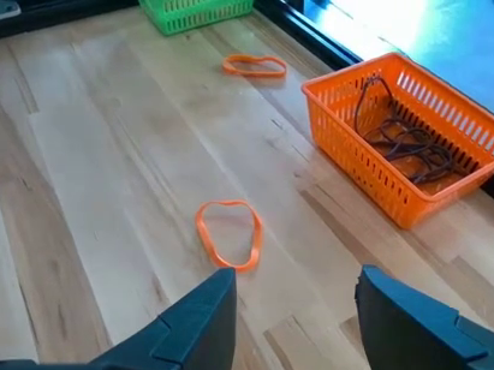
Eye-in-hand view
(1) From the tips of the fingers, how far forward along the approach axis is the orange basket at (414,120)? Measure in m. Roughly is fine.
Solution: 0.28 m
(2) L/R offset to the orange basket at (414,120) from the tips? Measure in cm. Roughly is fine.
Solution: right 13 cm
